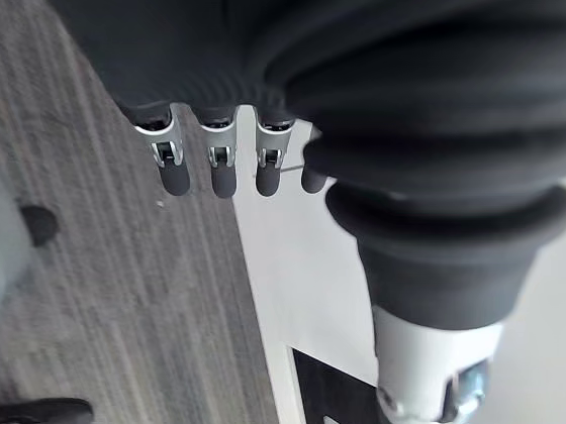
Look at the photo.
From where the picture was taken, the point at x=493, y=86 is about 4.7cm away.
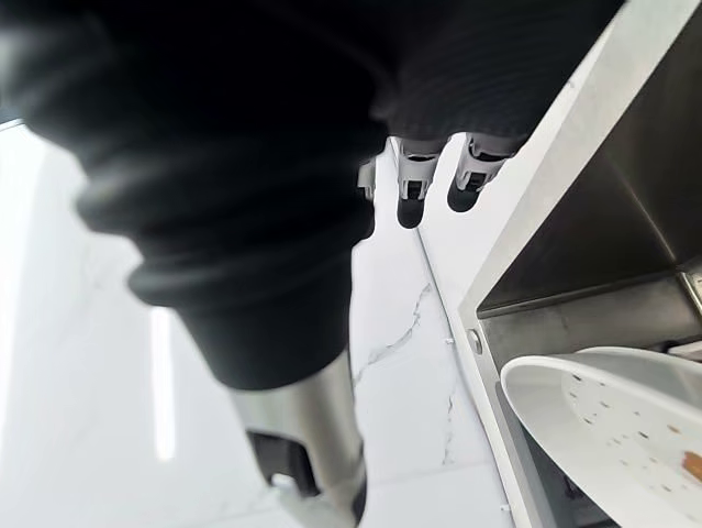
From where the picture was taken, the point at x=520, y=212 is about 17.7cm away.
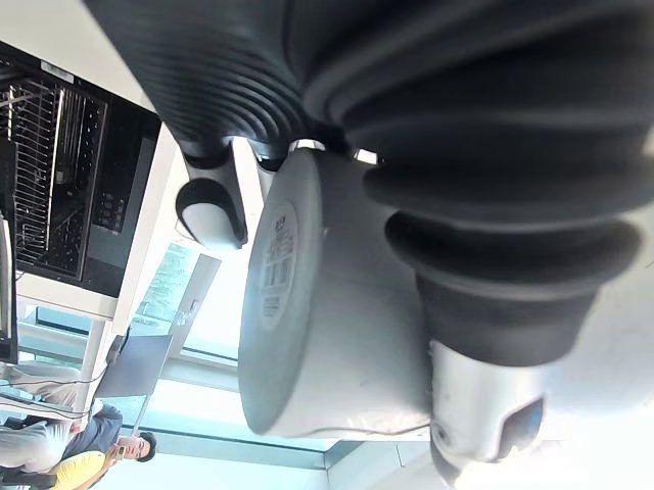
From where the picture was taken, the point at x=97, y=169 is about 71.2cm away.
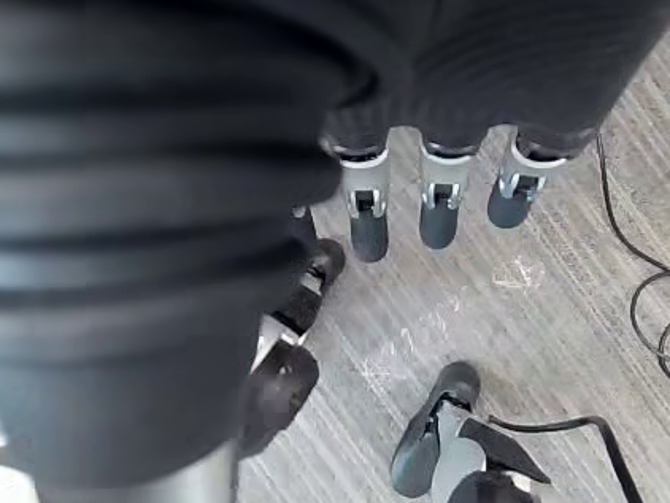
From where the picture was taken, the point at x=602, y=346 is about 64.8cm away.
